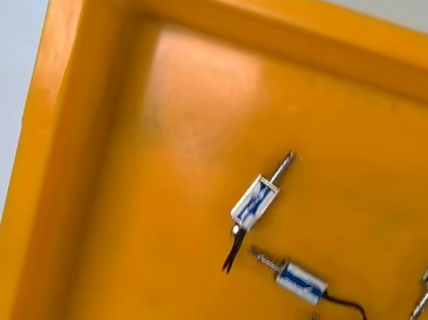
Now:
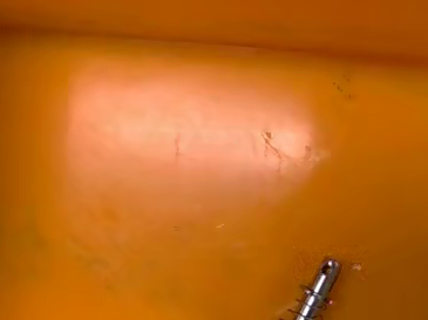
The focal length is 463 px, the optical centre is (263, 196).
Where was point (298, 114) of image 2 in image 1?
[289, 87]
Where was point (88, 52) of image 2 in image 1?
[195, 36]
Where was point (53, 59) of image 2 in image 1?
[176, 36]
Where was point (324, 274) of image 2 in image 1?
[288, 157]
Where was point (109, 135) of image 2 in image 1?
[200, 79]
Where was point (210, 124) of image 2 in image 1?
[249, 84]
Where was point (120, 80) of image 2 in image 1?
[209, 54]
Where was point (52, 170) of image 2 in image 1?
[169, 91]
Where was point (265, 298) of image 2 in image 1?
[261, 165]
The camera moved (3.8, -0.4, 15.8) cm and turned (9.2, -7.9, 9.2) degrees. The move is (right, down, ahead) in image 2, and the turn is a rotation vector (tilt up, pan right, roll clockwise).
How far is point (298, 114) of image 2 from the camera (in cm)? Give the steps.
Match in image 1: (289, 87)
Lens distortion: small
With the camera's turn undone = (289, 87) rotated by (-9.2, 7.9, -9.2) degrees = (341, 154)
Disparity in x = 341 - 298 = 43 px
Pixels from centre = 341 - 263 = 78 px
Depth = (focal length × move right - pixels from centre × move ahead) / disparity = (463 × 3.8 - 78 × 15.8) / 43 = (1759.4 - 1232.4) / 43 = 527 / 43 = 12.3 cm
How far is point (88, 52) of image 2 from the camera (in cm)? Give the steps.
Match in image 1: (195, 36)
Lens distortion: small
With the camera's turn undone = (195, 36) rotated by (-9.2, 7.9, -9.2) degrees = (243, 124)
Disparity in x = 243 - 88 = 155 px
Pixels from centre = 243 - 263 = -20 px
Depth = (focal length × move right - pixels from centre × move ahead) / disparity = (463 × 3.8 - (-20) × 15.8) / 155 = (1759.4 - (-316)) / 155 = 2075.4 / 155 = 13.4 cm
